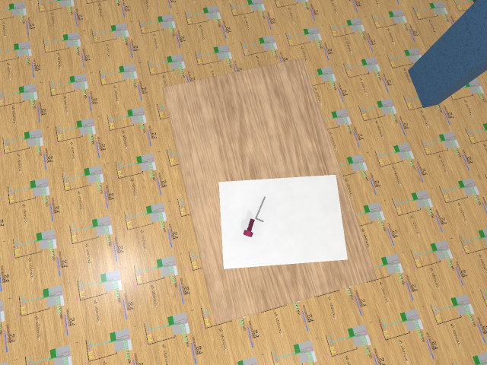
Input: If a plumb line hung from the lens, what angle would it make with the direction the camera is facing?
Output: 13 deg.
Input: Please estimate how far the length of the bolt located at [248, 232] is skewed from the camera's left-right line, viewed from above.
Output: 72 deg.
